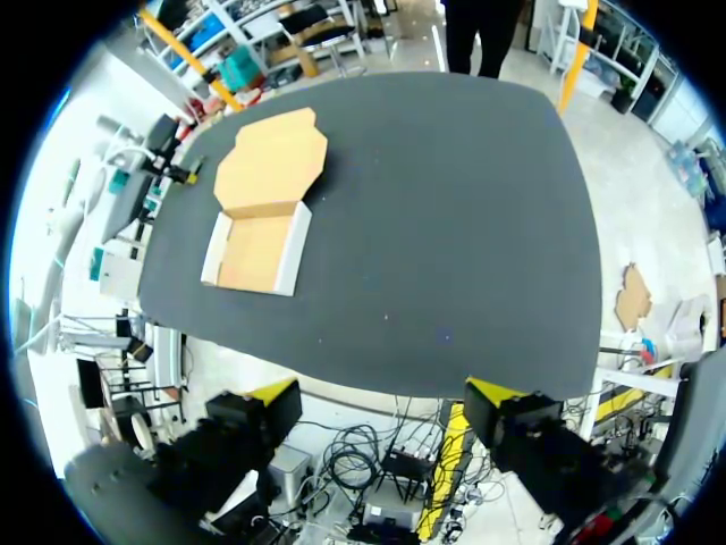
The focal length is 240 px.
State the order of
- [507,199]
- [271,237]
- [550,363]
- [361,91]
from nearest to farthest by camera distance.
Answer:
[550,363]
[507,199]
[271,237]
[361,91]

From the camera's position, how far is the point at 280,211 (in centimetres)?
36.2

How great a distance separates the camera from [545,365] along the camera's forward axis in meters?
0.264

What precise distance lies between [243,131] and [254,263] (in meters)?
0.283

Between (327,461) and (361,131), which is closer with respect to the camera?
(361,131)

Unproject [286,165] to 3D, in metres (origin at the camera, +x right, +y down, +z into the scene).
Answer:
(-0.153, -0.208, 0.330)

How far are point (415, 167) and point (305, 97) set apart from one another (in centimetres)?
42.2

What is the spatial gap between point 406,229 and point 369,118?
0.904ft

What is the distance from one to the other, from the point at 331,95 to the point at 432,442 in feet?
4.151

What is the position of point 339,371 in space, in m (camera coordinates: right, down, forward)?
(-0.056, 0.114, 0.320)

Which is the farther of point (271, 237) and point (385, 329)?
point (271, 237)

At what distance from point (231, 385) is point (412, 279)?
1.439 meters

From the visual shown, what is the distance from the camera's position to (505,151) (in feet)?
1.063

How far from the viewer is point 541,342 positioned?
0.271 metres

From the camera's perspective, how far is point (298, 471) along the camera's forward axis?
802 millimetres

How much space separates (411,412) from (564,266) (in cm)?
87.2

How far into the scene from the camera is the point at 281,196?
33.8cm

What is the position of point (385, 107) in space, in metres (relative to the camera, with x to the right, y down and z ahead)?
(0.012, -0.387, 0.390)

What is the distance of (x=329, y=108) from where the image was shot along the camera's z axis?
0.422m

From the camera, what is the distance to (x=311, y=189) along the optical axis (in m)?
0.382

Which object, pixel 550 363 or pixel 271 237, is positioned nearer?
pixel 550 363

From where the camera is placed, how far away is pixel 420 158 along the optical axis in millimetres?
351

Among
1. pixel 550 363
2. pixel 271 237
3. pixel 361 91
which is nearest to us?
pixel 550 363
